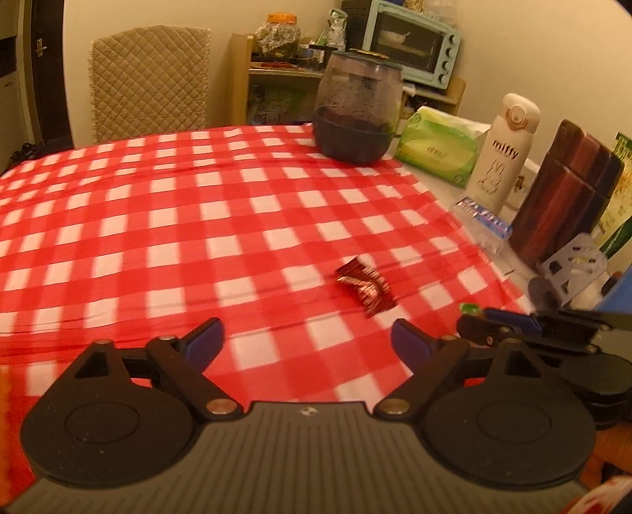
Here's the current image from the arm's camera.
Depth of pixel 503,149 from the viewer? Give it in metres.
0.319 metres or so.
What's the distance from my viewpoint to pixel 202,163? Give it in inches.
Estimated at 14.3 inches.
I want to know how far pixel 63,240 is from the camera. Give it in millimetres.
Close to 224 millimetres.
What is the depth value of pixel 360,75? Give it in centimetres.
I'd estimate 34.2 centimetres.
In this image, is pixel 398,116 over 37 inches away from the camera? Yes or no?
No
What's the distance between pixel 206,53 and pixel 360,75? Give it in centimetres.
That's roughly 74.3 centimetres.
